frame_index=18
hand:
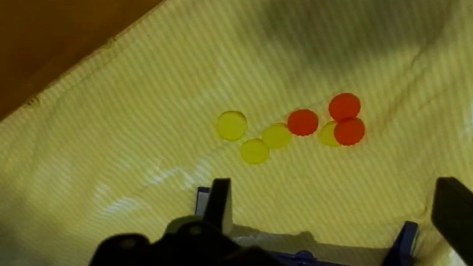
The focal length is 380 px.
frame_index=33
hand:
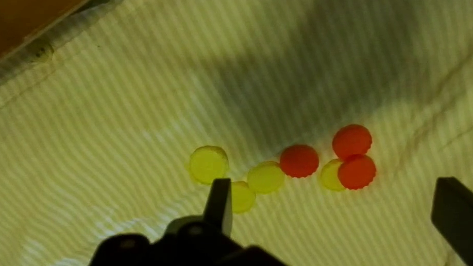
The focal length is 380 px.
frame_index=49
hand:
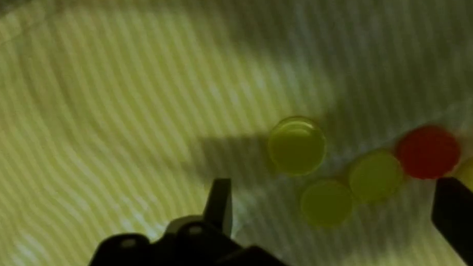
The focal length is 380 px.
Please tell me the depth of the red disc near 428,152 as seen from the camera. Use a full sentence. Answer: The scene depth at the red disc near 428,152 is 19.8cm.
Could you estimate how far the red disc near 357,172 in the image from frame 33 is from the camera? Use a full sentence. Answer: The picture puts the red disc near 357,172 in the image from frame 33 at a depth of 30.6cm.
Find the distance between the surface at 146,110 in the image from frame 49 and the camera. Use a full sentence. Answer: The surface at 146,110 in the image from frame 49 sits 21.0cm from the camera.
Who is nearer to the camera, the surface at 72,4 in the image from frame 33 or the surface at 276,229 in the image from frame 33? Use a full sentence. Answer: Out of the surface at 72,4 in the image from frame 33 and the surface at 276,229 in the image from frame 33, closest to the camera is the surface at 72,4 in the image from frame 33.
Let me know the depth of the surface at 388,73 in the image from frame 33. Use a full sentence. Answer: From the lens, the surface at 388,73 in the image from frame 33 is about 26.8cm away.
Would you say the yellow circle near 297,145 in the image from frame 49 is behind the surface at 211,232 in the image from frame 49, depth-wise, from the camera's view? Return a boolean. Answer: True
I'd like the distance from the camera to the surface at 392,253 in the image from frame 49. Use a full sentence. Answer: Measured from the camera, the surface at 392,253 in the image from frame 49 is 22.6cm away.
